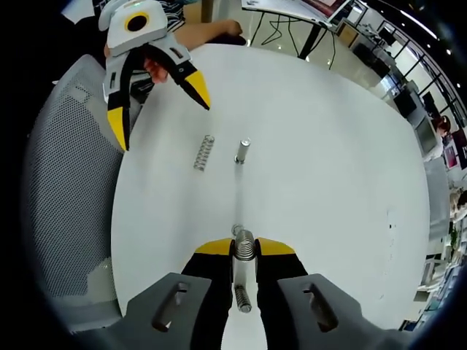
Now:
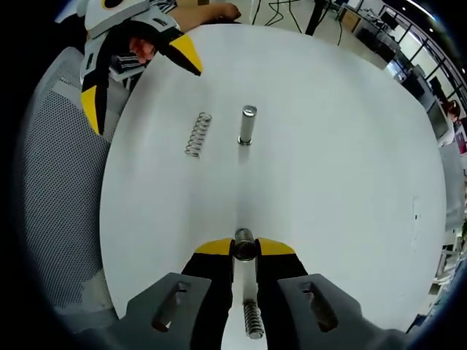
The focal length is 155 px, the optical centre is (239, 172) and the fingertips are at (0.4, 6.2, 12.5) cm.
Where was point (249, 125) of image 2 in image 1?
[244, 151]
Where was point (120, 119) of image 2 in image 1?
[132, 133]
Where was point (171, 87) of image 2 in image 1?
[179, 108]
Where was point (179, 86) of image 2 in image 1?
[185, 106]
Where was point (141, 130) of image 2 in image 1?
[153, 146]
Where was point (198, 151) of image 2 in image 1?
[204, 166]
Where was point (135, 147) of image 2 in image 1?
[148, 160]
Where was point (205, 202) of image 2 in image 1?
[208, 207]
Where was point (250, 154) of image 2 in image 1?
[245, 171]
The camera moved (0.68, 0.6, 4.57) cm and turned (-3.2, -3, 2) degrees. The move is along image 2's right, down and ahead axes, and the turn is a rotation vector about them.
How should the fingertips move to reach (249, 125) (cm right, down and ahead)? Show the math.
Match in image 1: (244, 151)
Lens distortion: small
Without the rotation = (244, 151) rotated by (3.2, 3, -2) degrees = (251, 142)
Disparity in y = 142 - 125 = 17 px
Pixels from centre = 142 - 172 = -30 px
Depth = (focal length * move down - pixels from centre * move ahead) / disparity = (155 * 0.6 - (-30) * 4.57) / 17 = (93 - (-137.1)) / 17 = 230.1 / 17 = 13.5 cm
Right of the camera = (x - centre x) * depth / focal length = (249 - 239) * 13.5 / 155 = 0.9 cm
Down from the camera = (y - centre y) * depth / focal length = (125 - 172) * 13.5 / 155 = -4.1 cm
From the fingertips = (right, down, depth) - fingertips = (0.9, -4.1, 13.5) - (0.4, 6.2, 12.5) = (0.5, -10.3, 1.0) cm
Between the fingers? no
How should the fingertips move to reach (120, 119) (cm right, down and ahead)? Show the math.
Match in image 1: (132, 133)
Lens distortion: too large to triangulate
Depth ≈ 17.9 cm
Right of the camera ≈ -18.6 cm
Down from the camera ≈ -8.3 cm
From the fingertips = (right, down, depth) - fingertips = (-18.6, -8.3, 17.9) - (0.4, 6.2, 12.5) = (-19.0, -14.5, 5.4) cm
Between the fingers? no
